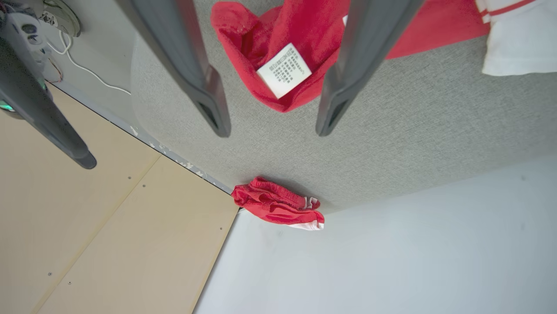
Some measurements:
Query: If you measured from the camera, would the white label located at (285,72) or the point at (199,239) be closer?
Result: The white label located at (285,72)
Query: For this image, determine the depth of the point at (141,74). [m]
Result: 0.313 meters
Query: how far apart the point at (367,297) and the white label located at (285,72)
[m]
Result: 0.523 meters
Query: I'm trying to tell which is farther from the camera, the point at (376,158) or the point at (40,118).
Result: The point at (376,158)
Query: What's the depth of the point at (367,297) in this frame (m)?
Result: 0.468 meters
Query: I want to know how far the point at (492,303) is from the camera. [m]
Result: 0.308 meters
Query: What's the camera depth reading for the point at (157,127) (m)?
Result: 0.411 meters
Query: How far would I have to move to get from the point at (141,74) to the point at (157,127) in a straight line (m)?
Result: 0.121 meters
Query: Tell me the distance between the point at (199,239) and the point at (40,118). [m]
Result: 1.056 meters
